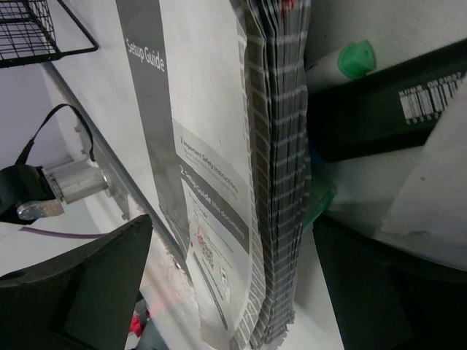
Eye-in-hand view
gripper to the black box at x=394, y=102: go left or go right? Right for the black box at x=394, y=102.
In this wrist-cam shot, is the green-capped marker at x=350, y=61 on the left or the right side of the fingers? Right, as far as I can tell.
